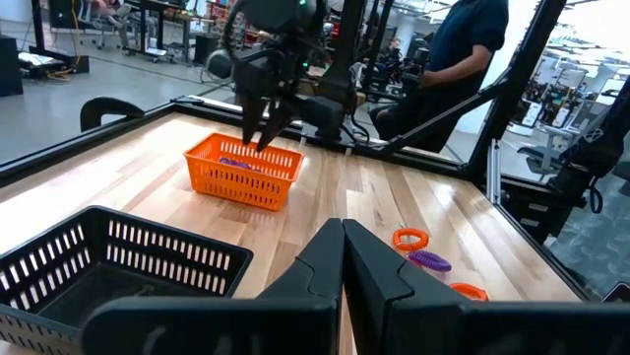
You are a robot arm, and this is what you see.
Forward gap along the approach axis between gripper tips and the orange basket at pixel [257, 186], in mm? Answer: Approximately 305 millimetres.
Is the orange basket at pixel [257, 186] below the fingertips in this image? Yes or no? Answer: No.
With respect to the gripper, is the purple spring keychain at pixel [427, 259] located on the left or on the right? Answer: Right.
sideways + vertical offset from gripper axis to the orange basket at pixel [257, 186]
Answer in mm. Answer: 92 millimetres left, 99 millimetres down.
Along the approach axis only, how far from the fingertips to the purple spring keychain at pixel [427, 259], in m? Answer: Approximately 0.244 metres.
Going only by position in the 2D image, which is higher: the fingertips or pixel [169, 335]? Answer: The fingertips.
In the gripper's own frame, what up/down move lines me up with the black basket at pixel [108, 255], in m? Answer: 0.110 metres down.
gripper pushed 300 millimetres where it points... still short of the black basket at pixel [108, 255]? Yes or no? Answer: No.
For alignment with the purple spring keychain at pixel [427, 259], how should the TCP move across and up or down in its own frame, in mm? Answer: 127 millimetres right, 173 millimetres down.
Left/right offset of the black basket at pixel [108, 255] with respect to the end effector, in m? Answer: 0.204 metres left.
